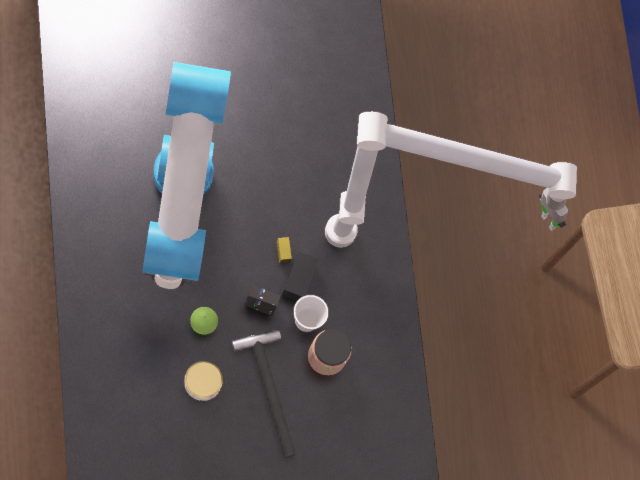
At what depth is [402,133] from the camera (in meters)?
3.38

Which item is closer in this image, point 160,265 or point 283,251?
point 160,265

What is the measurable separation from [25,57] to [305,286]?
1.48m

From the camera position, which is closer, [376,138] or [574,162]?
[376,138]

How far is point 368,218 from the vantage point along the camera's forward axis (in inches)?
158.91

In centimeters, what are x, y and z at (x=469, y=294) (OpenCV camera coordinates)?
(43.1, 15.7, 493.4)

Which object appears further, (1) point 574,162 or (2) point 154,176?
(1) point 574,162

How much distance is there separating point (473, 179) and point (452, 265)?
27.5cm

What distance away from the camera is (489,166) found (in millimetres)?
3460

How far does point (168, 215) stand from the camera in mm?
3450

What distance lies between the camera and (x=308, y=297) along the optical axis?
3.88m

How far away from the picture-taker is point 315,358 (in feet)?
12.59

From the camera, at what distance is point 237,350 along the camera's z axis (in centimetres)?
388.3

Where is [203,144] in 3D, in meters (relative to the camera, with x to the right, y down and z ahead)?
(-0.233, -0.191, 3.419)

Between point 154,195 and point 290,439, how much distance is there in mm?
652

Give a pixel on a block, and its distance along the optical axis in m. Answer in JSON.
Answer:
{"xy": [284, 250], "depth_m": 3.952}

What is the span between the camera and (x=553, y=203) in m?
3.63

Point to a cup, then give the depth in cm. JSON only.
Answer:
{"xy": [310, 313], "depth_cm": 394.6}

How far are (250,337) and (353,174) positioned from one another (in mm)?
521
